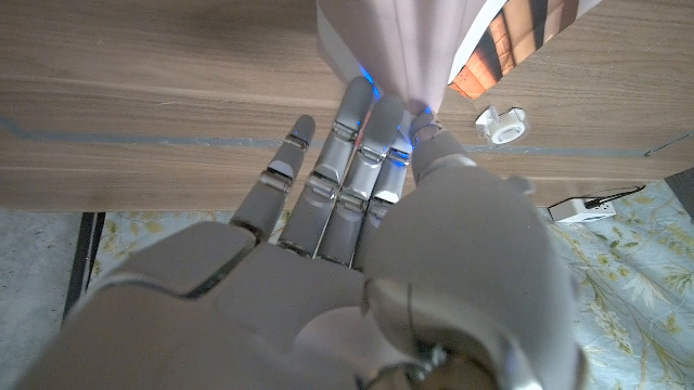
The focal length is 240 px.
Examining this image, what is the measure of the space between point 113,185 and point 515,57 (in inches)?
24.16

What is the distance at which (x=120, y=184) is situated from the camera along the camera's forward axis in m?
0.42

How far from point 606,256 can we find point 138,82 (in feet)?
3.46

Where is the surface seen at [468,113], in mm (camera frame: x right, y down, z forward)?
(165, -117, 336)

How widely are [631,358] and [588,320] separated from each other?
9.8 centimetres

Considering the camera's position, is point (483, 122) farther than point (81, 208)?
No

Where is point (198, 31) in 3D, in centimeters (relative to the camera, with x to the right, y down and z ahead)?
(-13.5, -14.1, 21.4)

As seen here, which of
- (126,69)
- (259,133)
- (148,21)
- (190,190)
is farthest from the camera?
(190,190)

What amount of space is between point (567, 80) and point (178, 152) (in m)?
0.54

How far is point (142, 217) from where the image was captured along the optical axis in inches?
21.18

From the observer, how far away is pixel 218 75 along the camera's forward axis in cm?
25.3

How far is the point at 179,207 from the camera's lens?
20.41 inches

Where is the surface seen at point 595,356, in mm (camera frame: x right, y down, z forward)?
(527, 306, 519)

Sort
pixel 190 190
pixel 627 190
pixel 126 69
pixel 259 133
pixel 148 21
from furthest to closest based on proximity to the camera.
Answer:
pixel 627 190 → pixel 190 190 → pixel 259 133 → pixel 126 69 → pixel 148 21

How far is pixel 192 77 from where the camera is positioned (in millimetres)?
253

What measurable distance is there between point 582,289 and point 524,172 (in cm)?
32.4

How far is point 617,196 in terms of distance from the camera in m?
0.63

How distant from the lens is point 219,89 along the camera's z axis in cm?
26.7

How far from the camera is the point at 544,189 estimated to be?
0.60 m

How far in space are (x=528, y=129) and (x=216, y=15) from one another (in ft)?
1.43

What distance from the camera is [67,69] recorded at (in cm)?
23.4

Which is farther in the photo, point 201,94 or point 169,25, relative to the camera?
point 201,94
